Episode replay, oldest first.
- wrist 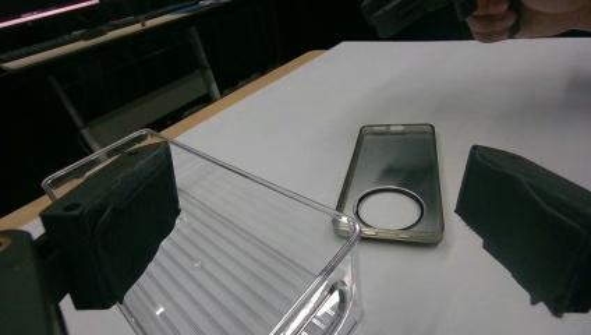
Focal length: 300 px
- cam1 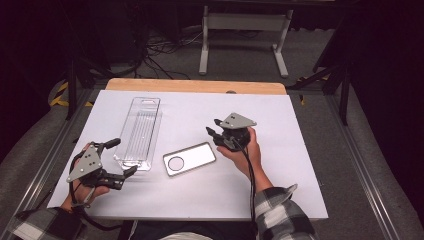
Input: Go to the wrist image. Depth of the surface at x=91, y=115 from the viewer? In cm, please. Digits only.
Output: 159.9
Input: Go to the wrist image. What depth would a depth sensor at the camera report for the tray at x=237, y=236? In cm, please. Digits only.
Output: 26.2
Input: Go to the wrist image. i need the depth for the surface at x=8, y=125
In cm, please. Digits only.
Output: 127.7
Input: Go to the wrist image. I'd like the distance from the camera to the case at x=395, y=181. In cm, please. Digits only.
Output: 27.9
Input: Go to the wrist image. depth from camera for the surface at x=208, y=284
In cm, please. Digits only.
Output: 22.7
